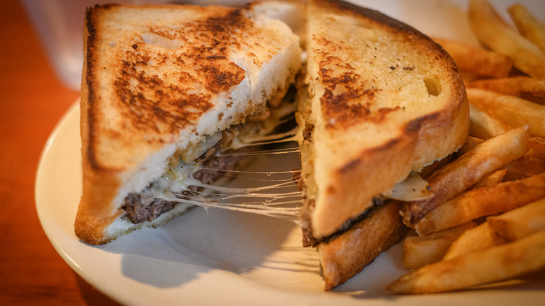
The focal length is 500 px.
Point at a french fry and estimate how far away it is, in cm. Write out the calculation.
Position in the image: (468, 172)
Endpoints: (402, 215), (528, 131)
Size in pixels = sqrt((528 - 402)^2 + (215 - 131)^2) = 151 px
Real size ≈ 5.8 cm
Distance = focal length * real size / size in pixels = 500 * 5.8 / 151 = 19.2 cm
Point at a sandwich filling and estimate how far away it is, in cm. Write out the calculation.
Position in the image: (204, 164)
Endpoints: (123, 219), (293, 101)
Size in pixels = sqrt((293 - 123)^2 + (219 - 101)^2) = 207 px
Real size ≈ 9.5 cm
Distance = focal length * real size / size in pixels = 500 * 9.5 / 207 = 22.9 cm
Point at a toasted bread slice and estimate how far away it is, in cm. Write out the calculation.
Position in the image: (167, 95)
Endpoints: (77, 233), (251, 11)
Size in pixels = sqrt((251 - 77)^2 + (233 - 11)^2) = 282 px
Real size ≈ 12.6 cm
Distance = focal length * real size / size in pixels = 500 * 12.6 / 282 = 22.3 cm
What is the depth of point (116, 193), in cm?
18.8
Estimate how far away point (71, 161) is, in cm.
24.2
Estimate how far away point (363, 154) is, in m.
0.181
